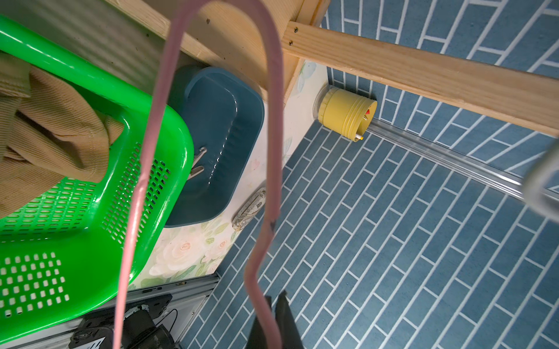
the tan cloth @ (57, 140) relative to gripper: Left 21 centimetres, up 4 centimetres, forward 13 centimetres.
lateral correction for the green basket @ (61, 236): Left 29 centimetres.
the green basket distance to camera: 27 centimetres.
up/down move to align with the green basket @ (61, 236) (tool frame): Down 9 centimetres.
